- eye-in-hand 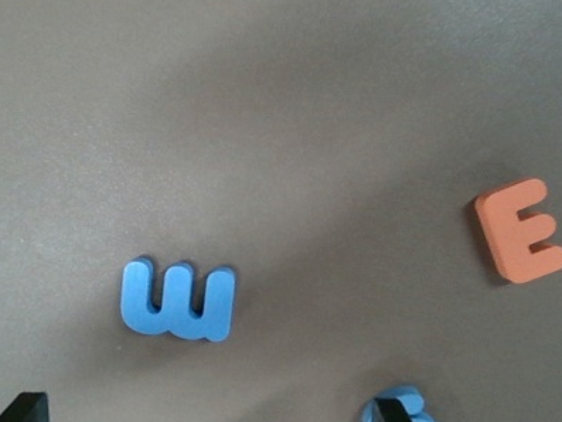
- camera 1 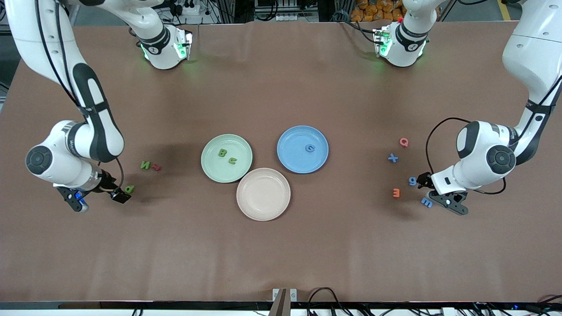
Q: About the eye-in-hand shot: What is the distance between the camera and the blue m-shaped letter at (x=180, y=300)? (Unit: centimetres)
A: Looks like 18.0 cm.
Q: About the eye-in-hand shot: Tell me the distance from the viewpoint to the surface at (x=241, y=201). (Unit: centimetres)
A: Looks like 18.4 cm.
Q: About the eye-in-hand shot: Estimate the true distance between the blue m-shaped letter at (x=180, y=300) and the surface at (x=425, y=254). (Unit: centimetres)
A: Around 8.4 cm, point to point.
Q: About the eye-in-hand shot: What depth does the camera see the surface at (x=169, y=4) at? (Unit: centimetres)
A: Estimated at 17.6 cm.
